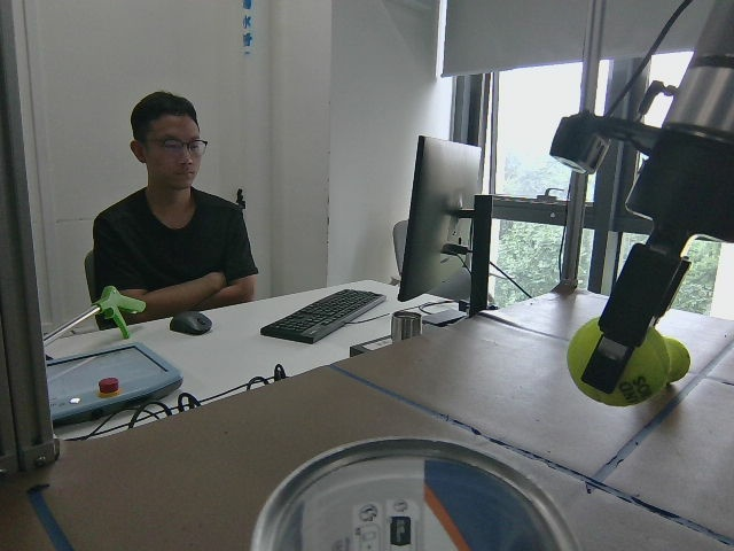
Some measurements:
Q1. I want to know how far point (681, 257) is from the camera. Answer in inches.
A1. 14.1

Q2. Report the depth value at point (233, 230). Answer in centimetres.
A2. 170.4

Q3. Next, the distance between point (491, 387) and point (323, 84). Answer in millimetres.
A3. 1957

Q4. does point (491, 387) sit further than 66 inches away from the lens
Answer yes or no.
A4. no

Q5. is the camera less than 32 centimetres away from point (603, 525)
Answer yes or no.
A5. no

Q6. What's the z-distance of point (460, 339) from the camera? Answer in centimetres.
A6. 94.8

